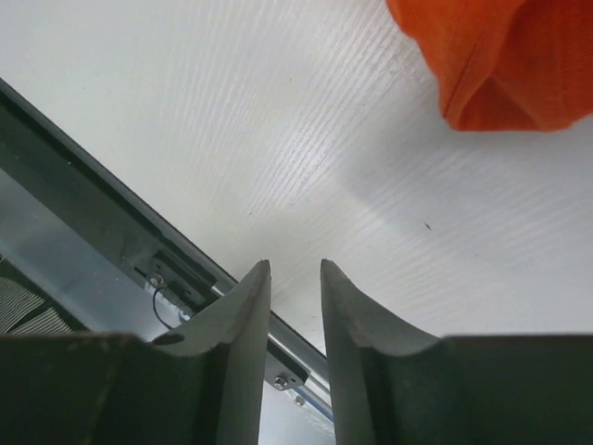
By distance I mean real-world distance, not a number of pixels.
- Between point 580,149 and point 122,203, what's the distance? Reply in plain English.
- Taking depth into account, point 580,149 and point 122,203 are 33.6 cm apart.
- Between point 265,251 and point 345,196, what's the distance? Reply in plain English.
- Taking depth into account, point 265,251 and point 345,196 are 9.3 cm apart.
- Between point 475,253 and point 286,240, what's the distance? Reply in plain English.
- Taking depth into account, point 475,253 and point 286,240 are 11.8 cm apart.
